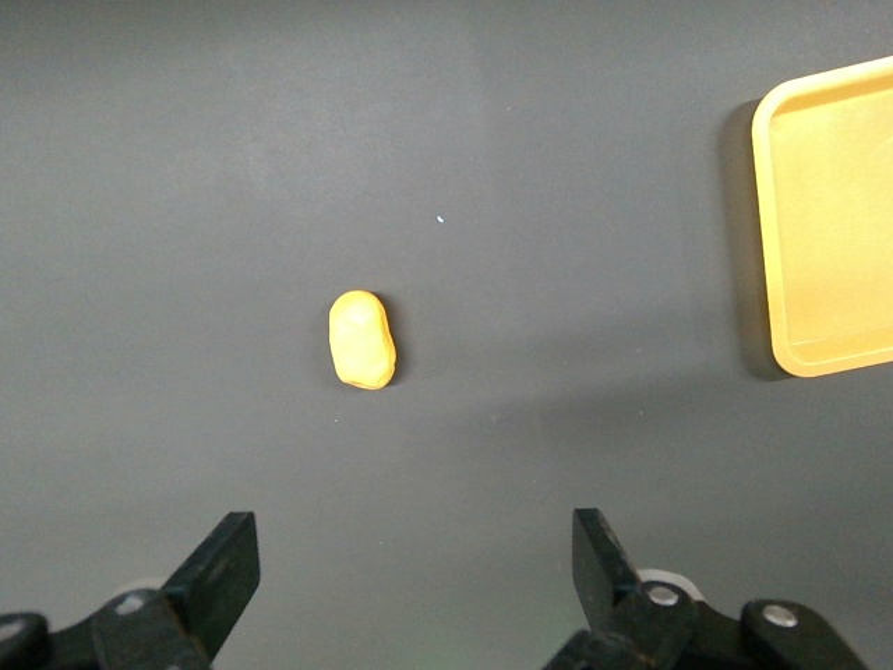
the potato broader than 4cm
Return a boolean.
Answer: True
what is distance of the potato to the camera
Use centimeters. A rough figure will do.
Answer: About 48cm
